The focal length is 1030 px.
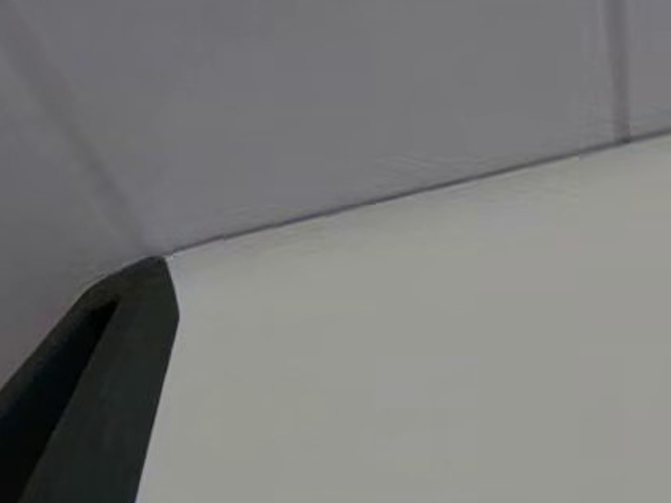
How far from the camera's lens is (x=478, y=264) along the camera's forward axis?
76.7cm

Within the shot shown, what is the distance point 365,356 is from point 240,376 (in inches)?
3.71

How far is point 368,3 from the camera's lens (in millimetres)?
703

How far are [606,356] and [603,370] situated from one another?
0.039 feet

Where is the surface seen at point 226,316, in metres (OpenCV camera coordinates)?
(-0.081, 0.051, 0.804)

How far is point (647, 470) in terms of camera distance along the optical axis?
615 mm

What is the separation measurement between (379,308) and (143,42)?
244 millimetres

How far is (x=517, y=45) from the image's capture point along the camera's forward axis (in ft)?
2.402

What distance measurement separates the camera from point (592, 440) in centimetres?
64.2

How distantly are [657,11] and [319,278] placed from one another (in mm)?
319

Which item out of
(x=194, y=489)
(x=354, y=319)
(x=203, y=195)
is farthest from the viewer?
(x=203, y=195)

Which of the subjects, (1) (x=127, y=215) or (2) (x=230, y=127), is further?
(1) (x=127, y=215)

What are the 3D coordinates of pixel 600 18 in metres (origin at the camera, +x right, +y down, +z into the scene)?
(0.189, -0.165, 0.720)

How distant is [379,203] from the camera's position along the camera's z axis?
837 mm

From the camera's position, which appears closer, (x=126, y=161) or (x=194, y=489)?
(x=194, y=489)

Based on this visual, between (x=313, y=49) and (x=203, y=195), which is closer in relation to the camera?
(x=313, y=49)

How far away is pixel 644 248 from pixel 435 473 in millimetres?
231

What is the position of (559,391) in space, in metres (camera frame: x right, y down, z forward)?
(0.151, 0.094, 0.673)

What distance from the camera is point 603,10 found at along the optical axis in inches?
28.07

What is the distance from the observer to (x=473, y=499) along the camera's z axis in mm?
639

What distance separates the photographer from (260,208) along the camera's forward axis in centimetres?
83.9

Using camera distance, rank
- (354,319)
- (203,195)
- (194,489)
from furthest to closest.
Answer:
(203,195) > (354,319) > (194,489)

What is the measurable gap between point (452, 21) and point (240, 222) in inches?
9.74
